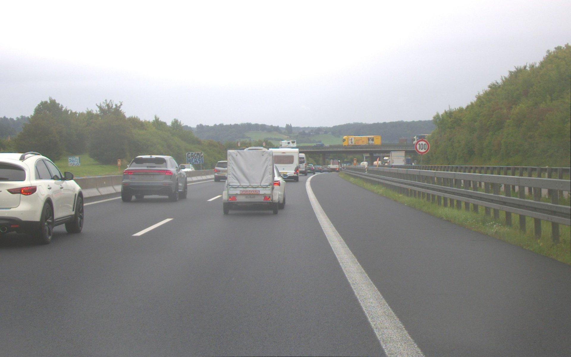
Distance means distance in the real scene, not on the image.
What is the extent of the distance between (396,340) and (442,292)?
3.20m

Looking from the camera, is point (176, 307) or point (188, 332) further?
point (176, 307)

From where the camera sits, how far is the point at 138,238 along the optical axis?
1936cm

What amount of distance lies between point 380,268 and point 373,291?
2662 millimetres

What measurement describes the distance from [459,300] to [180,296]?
3065 millimetres

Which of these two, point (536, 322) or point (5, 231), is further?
point (5, 231)

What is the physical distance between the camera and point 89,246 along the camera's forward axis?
1775cm

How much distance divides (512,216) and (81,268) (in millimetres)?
12348

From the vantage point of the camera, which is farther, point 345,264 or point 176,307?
point 345,264

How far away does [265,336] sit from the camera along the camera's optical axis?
8.91 metres

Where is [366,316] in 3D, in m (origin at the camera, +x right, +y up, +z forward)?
(0.80, -1.35, 9.81)

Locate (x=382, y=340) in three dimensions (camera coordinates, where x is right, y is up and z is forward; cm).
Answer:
(84, -140, 870)

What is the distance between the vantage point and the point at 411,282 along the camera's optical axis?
12.9 metres

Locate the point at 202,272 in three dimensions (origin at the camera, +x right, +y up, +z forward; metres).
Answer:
(-1.10, -1.31, 13.81)

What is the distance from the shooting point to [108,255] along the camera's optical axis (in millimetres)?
16301

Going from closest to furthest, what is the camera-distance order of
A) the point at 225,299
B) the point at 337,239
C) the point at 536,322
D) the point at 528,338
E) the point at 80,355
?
the point at 80,355 < the point at 528,338 < the point at 536,322 < the point at 225,299 < the point at 337,239

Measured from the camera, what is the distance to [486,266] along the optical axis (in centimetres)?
1462

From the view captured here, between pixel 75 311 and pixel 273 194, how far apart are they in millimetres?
17175

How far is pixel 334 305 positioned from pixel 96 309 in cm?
246

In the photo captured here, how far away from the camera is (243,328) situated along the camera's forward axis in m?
9.27

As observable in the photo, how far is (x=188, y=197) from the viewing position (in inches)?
1572

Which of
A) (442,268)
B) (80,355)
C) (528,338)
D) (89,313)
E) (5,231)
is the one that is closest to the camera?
(80,355)

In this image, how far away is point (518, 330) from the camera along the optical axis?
9.20 metres
